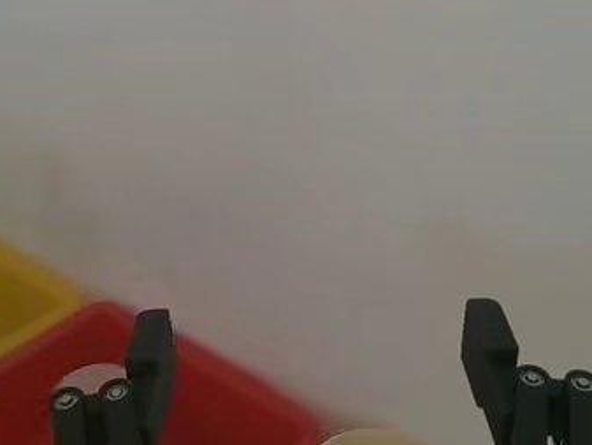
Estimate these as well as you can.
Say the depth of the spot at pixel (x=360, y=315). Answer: 0.386 m
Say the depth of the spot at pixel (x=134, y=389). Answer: 0.153 m
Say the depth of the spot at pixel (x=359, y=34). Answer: 0.316 m
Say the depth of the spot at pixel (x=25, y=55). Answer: 0.441 m
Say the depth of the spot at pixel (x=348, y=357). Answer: 0.404 m
